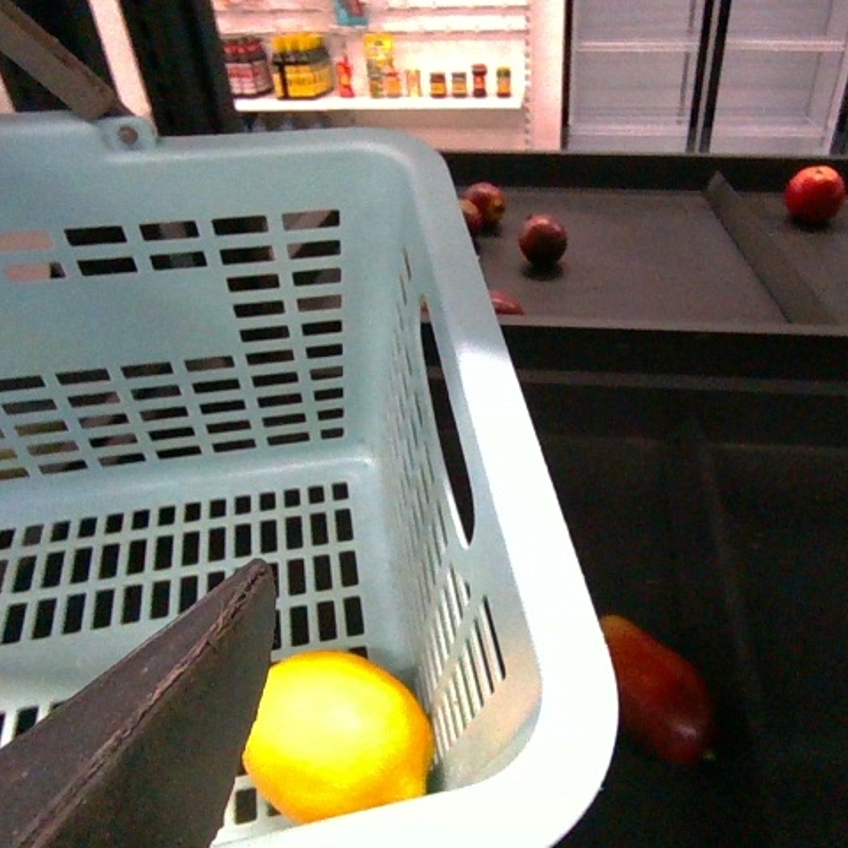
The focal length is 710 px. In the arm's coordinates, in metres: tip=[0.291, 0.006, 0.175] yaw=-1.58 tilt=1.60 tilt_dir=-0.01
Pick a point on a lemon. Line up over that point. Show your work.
Lemon: pixel (336, 734)
Going straight down, the gripper lands at: (555, 845)
Error right in the picture ≈ -0.077 m
Error up in the picture ≈ 0.102 m
Picture right, in the arm's axes = (cos(yaw), sin(yaw)) = (cos(-1.58), sin(-1.58)) = (-0.009, -1.000)
Picture up, in the arm's axes = (-sin(yaw), cos(yaw)) = (1.000, -0.009)
Move = error right × picture right + error up × picture up = -0.077 × (-0.009, -1.000) + 0.102 × (1.000, -0.009) = (0.103, 0.076) m
New position = tip + move = (0.291, 0.006) + (0.103, 0.076) = (0.394, 0.082) m
Distance to move = √(0.103² + 0.076²) = 0.128 m
Lined up before moving (within 0.02 m)? 0.128 ≥ 0.02, so no
